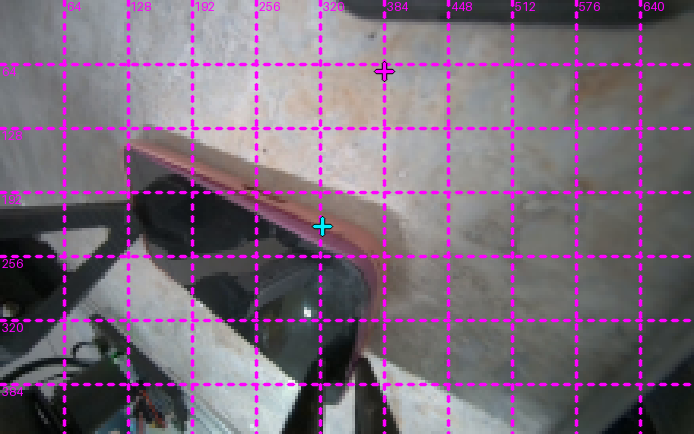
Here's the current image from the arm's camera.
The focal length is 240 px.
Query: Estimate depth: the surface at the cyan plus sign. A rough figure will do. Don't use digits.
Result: eight centimetres
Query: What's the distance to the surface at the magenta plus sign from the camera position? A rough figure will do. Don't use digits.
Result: six centimetres
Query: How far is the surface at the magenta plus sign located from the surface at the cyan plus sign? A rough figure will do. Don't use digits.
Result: five centimetres
